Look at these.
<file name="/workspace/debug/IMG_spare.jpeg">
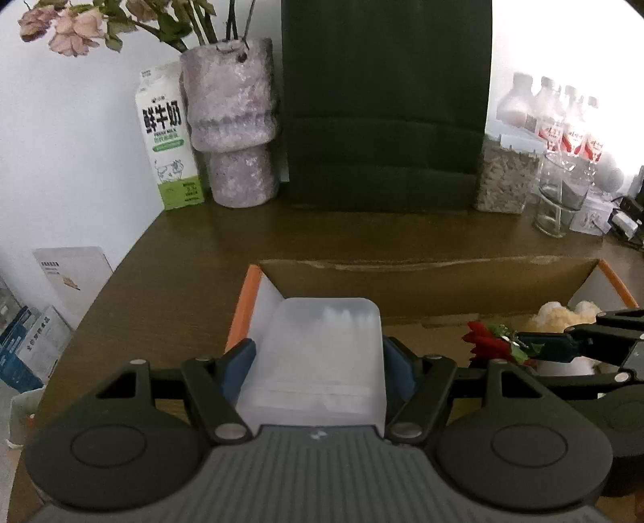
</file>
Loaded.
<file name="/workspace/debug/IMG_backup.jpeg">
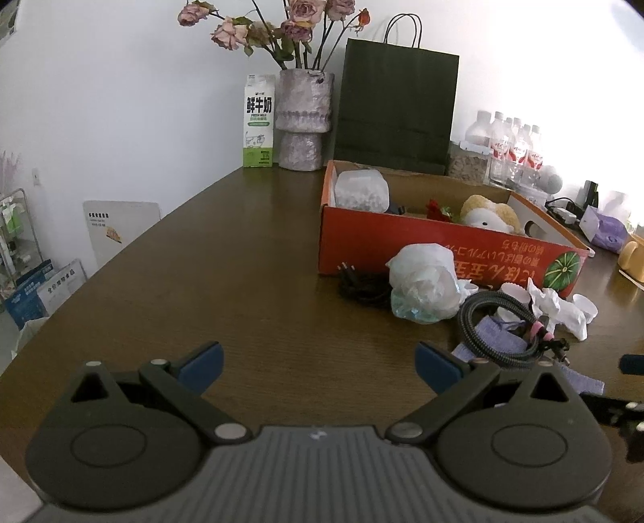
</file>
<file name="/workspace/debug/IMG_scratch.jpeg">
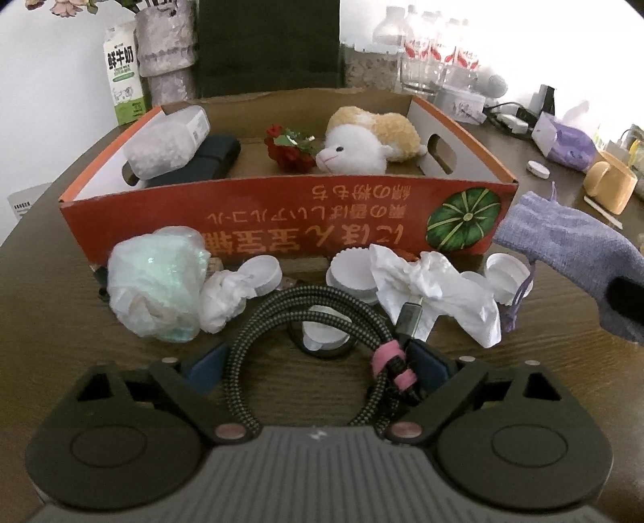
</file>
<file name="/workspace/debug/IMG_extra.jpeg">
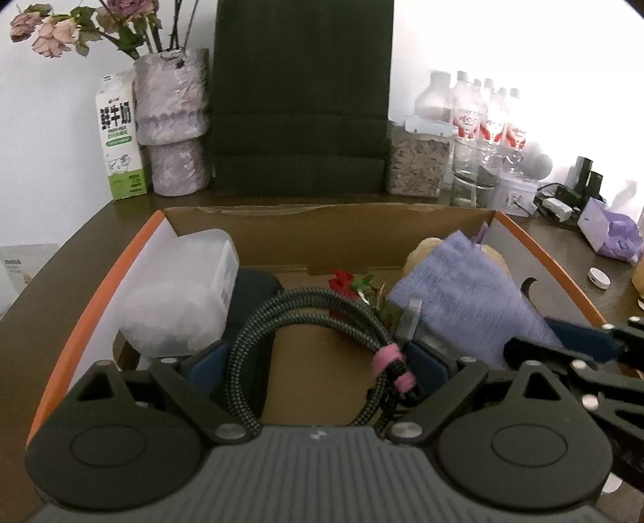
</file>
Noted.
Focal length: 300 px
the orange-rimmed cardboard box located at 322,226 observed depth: 10.4 inches
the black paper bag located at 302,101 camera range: 14.7 inches
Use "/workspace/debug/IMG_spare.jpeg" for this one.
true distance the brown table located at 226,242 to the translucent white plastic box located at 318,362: 11.2 inches
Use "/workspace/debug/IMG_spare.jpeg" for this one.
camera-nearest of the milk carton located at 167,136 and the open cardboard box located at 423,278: the open cardboard box
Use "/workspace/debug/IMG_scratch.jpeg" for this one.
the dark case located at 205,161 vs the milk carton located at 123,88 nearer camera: the dark case
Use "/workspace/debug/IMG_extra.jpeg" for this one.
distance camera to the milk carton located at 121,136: 15.5 inches
